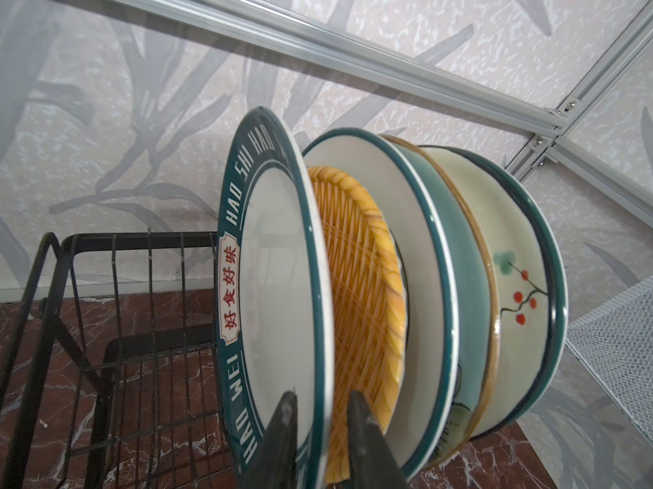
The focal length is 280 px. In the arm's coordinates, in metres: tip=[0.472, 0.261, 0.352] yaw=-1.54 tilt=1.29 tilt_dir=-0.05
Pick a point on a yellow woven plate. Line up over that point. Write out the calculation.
Yellow woven plate: pixel (368, 291)
Spot straight below the gripper: (322, 402)
Gap right in the image ≈ 0.022 m
Gap up in the image ≈ 0.047 m
Image right, in the arm's axes = (cos(yaw), sin(yaw)) = (cos(-1.54), sin(-1.54)) = (0.031, -1.000)
Image up, in the arm's axes = (-sin(yaw), cos(yaw)) = (1.000, 0.031)
Move = gap right · image right + gap up · image up = 0.022 · (0.031, -1.000) + 0.047 · (1.000, 0.031) = (0.048, -0.021) m
Goal = tip + move = (0.472, 0.261) + (0.048, -0.021) = (0.520, 0.240) m
Length of the move = √(0.048² + (-0.021)²) = 0.052 m
Lined up before moving (within 0.02 m)? 0.052 ≥ 0.02, so no
